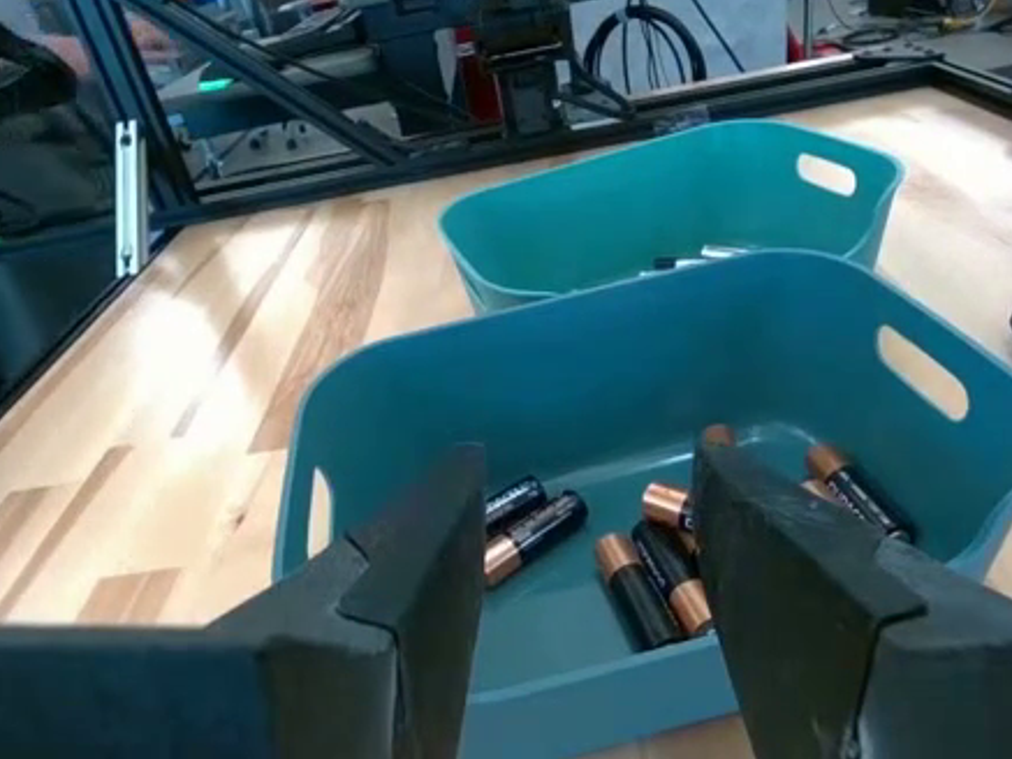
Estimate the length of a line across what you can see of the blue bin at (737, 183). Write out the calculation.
Physical size: about 22.8 cm
Edges: (443, 235), (897, 183)
Size in pixels = sqrt((897 - 443)^2 + (235 - 183)^2) = 457 px
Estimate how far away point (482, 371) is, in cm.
29.6
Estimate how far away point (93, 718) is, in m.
0.035
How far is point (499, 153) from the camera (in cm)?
72.5
